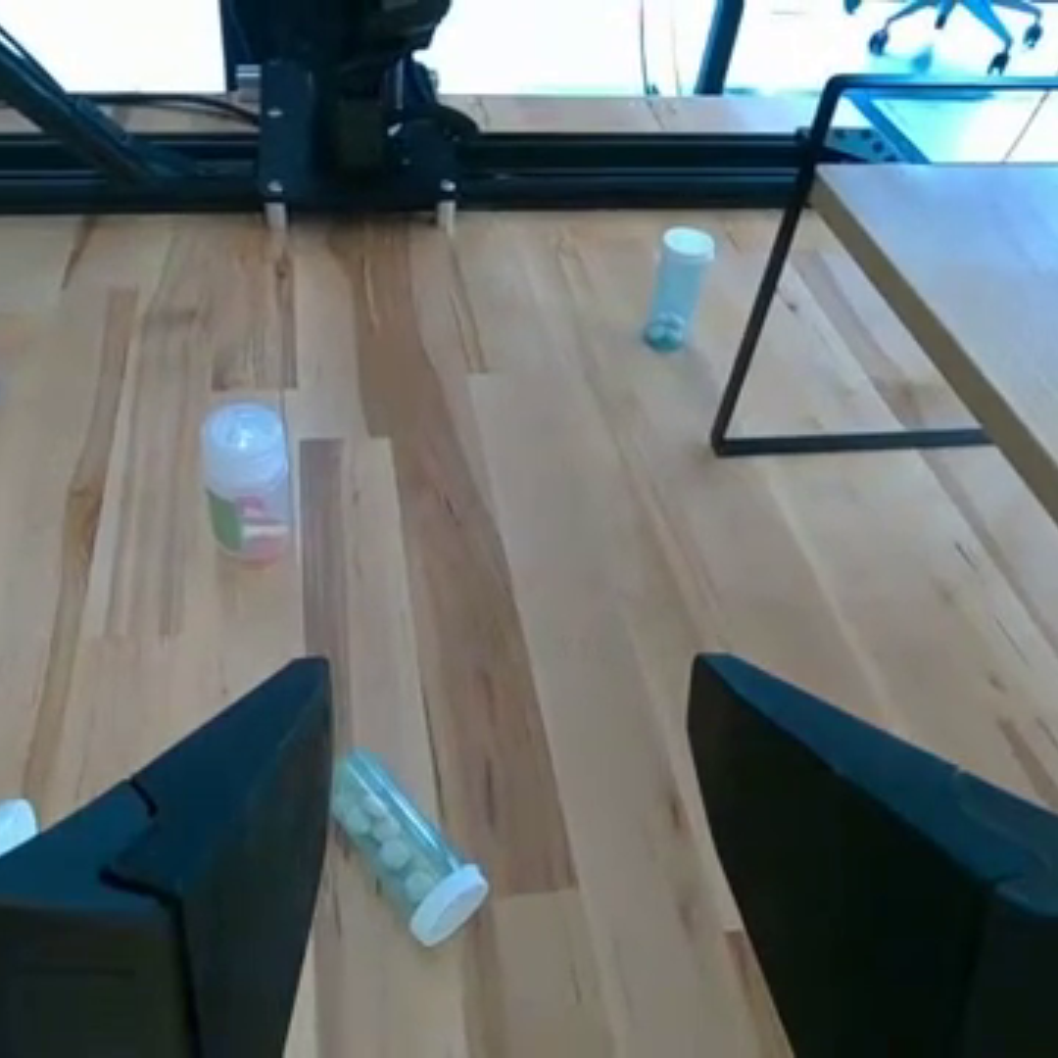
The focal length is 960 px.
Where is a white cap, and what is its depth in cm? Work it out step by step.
Location: (459, 894)
Endpoints: (417, 937), (481, 873)
Size in the image = √((481 − 417)² + (937 − 873)²) = 91 px
True size ≈ 2.7 cm
Distance from the camera = focal length × true size ÷ size in the image = 960 × 2.7 ÷ 91 = 28.5 cm
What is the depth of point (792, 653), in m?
0.39
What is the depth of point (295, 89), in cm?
63.3
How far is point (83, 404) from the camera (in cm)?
46.3
